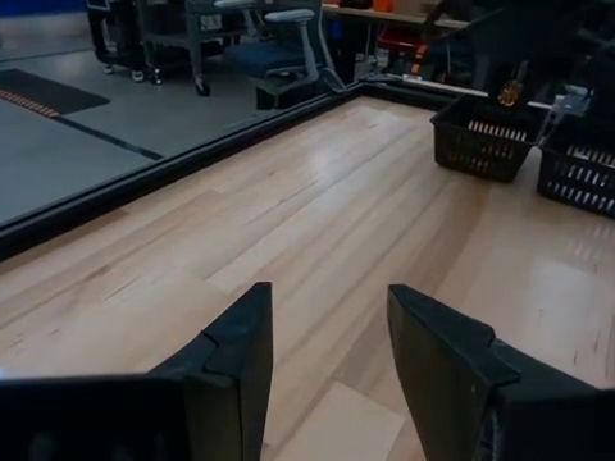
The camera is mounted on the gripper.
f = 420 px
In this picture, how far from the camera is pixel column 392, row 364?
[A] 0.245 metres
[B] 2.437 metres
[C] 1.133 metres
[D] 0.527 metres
[A]
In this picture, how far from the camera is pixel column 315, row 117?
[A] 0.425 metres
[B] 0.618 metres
[B]
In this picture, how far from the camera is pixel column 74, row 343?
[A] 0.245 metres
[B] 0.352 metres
[A]
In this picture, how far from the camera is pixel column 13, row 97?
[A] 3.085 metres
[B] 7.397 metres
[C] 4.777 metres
[A]
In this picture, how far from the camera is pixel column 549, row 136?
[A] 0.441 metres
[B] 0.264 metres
[A]
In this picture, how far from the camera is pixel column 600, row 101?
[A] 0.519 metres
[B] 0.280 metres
[A]
